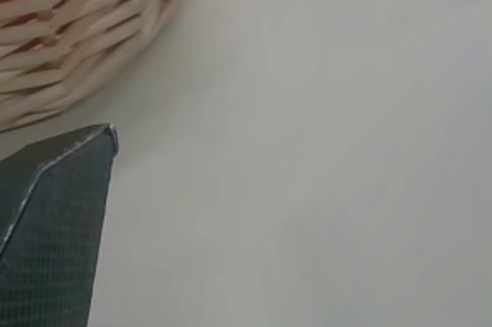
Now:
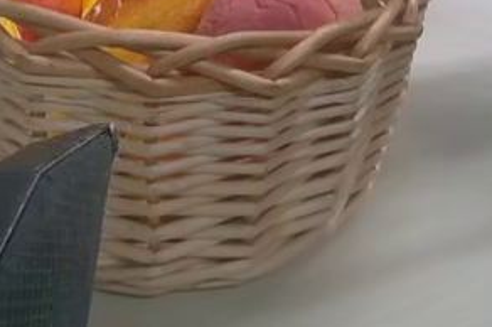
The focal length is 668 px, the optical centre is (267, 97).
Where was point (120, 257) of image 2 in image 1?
out of view
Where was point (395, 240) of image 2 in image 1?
[221, 39]
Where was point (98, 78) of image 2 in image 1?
out of view
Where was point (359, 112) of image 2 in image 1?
out of view
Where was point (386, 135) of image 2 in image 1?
out of view
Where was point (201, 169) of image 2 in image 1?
out of view
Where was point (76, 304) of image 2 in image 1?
on the gripper
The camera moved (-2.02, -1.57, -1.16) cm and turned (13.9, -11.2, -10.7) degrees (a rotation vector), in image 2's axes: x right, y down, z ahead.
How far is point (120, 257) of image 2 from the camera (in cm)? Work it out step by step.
Match in image 1: out of view, so can't triangulate
Estimated depth ~ 21.5 cm
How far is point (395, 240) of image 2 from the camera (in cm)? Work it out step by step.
Match in image 1: (221, 39)
Lens distortion: small
Without the rotation = (221, 39) rotated by (-13.9, 11.2, 10.7) degrees = (349, 207)
Parallax in x = 349 - 395 = -46 px
Pixels from centre = 349 - 267 = 82 px
Depth = (focal length * move right - pixels from centre * move ahead) / parallax = (668 * (-2.02) - 82 * (-1.16)) / (-46) = (-1349.36 - (-95.12)) / (-46) = -1254.24 / (-46) = 27.3 cm
